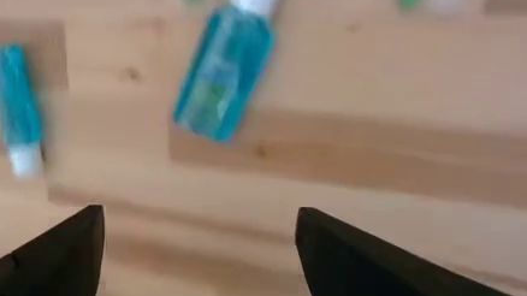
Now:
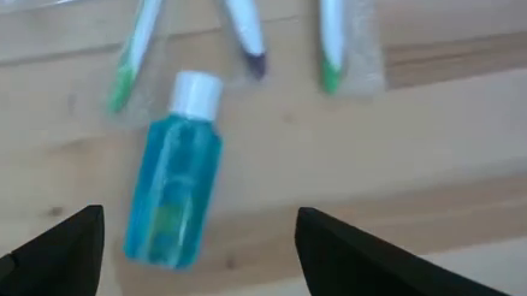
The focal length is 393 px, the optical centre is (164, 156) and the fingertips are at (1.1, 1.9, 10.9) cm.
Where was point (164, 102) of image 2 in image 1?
out of view
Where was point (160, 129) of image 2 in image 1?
[216, 18]
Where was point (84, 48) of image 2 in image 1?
out of view
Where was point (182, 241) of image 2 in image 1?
[219, 118]
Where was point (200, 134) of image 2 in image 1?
[250, 27]
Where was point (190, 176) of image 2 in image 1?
[237, 65]
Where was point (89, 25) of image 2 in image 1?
out of view
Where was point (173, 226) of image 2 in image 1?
[214, 104]
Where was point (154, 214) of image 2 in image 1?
[200, 90]
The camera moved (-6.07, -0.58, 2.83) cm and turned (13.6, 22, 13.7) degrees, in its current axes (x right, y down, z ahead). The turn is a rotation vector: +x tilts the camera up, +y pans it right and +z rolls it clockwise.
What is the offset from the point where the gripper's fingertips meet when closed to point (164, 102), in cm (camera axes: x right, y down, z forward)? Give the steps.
Match in image 1: out of view, so can't triangulate
Depth ≈ 18.9 cm
Right of the camera = (x - centre x) × depth / focal length = (164 - 164) × 18.9 / 393 = 0.0 cm
Down from the camera = (y - centre y) × depth / focal length = (102 - 156) × 18.9 / 393 = -2.6 cm
From the fingertips = (right, down, depth) - fingertips = (0.0, -2.6, 18.9) - (1.1, 1.9, 10.9) = (-1.1, -4.5, 8.0) cm
Between the fingers? no
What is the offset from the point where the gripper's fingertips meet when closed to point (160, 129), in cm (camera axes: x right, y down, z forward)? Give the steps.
Match in image 1: (216, 18)
Lens distortion: small
Without the rotation = (216, 18) rotated by (-13.6, -22, -13.7) degrees = (42, 124)
Parallax in x = 42 - 160 = -118 px
Pixels from centre = 42 - 164 = -122 px
Depth = (focal length × move right - pixels from centre × move ahead) / parallax = (393 × (-6.07) - (-122) × 2.83) / (-118) = (-2385.51 - (-345.26)) / (-118) = -2040.25 / (-118) = 17.3 cm
Right of the camera = (x - centre x) × depth / focal length = (160 - 164) × 17.3 / 393 = -0.2 cm
Down from the camera = (y - centre y) × depth / focal length = (129 - 156) × 17.3 / 393 = -1.2 cm
From the fingertips = (right, down, depth) - fingertips = (-0.2, -1.2, 17.3) - (1.1, 1.9, 10.9) = (-1.3, -3.1, 6.4) cm
Between the fingers? no
